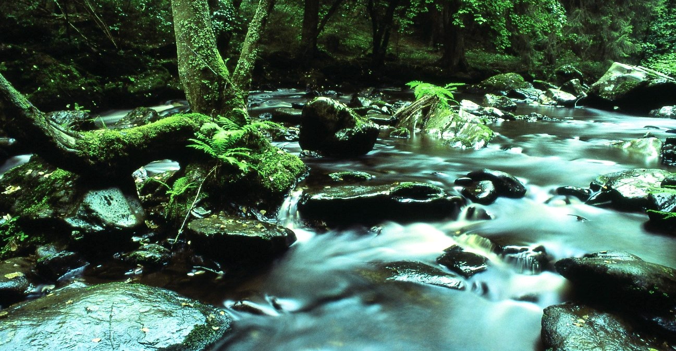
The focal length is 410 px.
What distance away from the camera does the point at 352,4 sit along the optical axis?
72.0 feet

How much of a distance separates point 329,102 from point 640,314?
5665 millimetres

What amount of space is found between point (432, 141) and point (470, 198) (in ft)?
13.3

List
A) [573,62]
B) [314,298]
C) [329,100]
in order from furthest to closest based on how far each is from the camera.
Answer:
[573,62] > [329,100] > [314,298]

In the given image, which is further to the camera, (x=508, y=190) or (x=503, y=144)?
(x=503, y=144)

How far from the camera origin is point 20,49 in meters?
11.9

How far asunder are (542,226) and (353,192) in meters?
2.45

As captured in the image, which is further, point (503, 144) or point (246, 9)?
point (246, 9)

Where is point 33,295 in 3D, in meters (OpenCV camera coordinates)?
(-2.75, 1.08, 3.72)

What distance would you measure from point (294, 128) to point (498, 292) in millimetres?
6988

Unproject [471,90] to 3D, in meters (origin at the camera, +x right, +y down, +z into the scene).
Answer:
(6.42, -4.10, 19.89)

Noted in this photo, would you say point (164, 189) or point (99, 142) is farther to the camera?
point (164, 189)

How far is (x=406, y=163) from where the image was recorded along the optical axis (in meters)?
7.77

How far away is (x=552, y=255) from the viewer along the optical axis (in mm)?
4523

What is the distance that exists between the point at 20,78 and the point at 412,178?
1126cm

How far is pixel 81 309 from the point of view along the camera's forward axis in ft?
9.98

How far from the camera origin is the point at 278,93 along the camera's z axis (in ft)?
57.4

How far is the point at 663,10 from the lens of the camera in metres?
30.9

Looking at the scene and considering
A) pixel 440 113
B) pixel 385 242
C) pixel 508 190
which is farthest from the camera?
pixel 440 113

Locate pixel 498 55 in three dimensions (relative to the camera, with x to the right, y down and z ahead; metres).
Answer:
(11.38, -8.52, 29.30)

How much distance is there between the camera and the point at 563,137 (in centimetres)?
1083

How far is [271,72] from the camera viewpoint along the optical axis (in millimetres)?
19547

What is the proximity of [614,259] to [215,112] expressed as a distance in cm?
528
